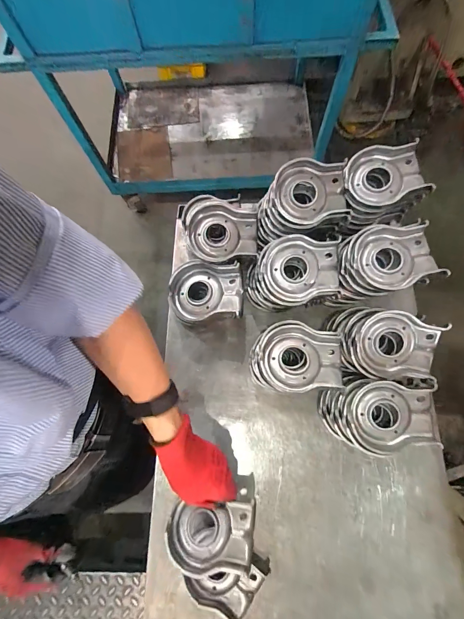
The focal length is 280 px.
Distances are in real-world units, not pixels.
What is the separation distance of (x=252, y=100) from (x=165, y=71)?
0.50 meters

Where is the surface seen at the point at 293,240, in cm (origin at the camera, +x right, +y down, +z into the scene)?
(10.1, -11.3, 46.2)

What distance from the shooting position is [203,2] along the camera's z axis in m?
0.90

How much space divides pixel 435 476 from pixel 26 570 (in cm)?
63.9

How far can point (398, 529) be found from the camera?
47.1cm

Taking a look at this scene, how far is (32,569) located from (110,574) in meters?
0.64

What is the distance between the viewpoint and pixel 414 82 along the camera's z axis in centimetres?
160.7

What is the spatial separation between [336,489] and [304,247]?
1.366ft

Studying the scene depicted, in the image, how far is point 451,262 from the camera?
1.92m

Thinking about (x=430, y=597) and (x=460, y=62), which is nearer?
(x=430, y=597)

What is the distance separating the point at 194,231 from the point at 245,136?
1.23 meters

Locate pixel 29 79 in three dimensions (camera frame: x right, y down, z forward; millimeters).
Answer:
(-939, -1065, 1316)

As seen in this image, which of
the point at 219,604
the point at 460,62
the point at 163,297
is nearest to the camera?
the point at 219,604

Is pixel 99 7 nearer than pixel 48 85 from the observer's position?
Yes

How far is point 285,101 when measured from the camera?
1.52m

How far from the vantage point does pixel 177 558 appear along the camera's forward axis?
39.6cm

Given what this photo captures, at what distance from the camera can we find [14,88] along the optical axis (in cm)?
133.2

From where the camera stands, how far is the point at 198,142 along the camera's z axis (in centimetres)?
147.9

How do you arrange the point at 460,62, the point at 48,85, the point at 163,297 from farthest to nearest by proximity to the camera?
the point at 460,62 > the point at 163,297 > the point at 48,85

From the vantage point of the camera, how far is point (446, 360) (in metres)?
1.49

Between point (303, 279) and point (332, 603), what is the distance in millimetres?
515

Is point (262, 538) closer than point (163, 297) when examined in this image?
Yes

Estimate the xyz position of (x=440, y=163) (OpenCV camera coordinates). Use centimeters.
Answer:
(132.9, -93.3, 181.3)
